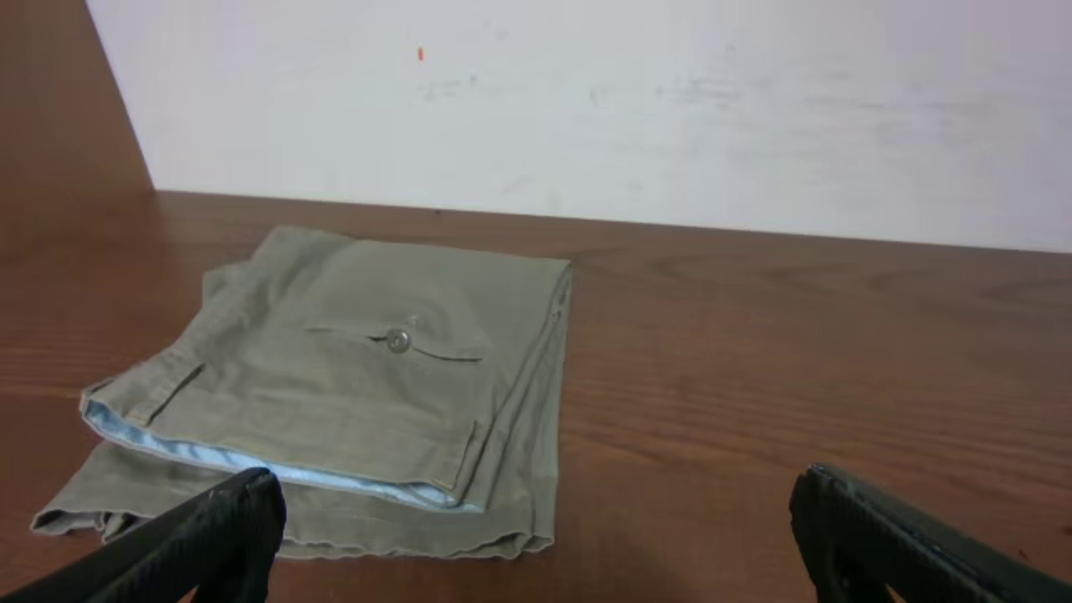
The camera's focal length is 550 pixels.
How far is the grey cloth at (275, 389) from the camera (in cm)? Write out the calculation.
Real size ≈ 25.3 cm
Edges: (119, 375), (557, 417)
Size in pixels = √((557 − 119)² + (417 − 375)²) = 440 px
Distance = focal length × real size / size in pixels = 550 × 25.3 / 440 = 31.6 cm
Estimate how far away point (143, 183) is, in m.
0.629
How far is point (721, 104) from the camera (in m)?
0.527
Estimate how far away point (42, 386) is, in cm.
35.6
